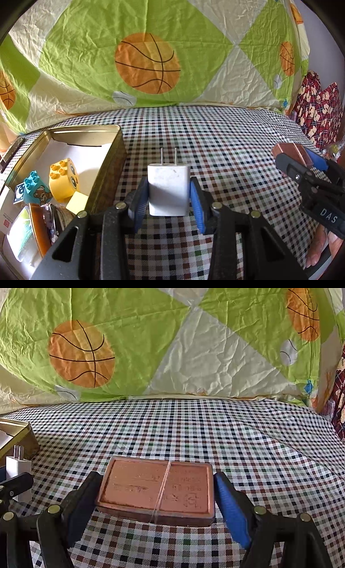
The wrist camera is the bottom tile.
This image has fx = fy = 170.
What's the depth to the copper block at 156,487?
Somewhere near 10.1 cm.
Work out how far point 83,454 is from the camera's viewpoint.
It's about 23.8 cm away.
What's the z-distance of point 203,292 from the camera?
The camera is 26.0 cm from point 203,292.
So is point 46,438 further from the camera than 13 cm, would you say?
Yes.
